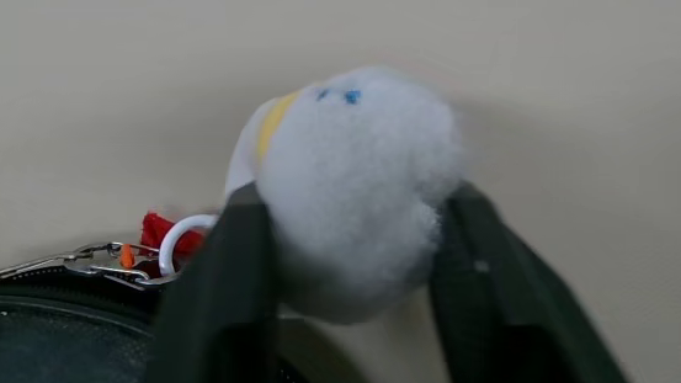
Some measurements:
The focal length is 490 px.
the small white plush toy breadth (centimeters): 3.4
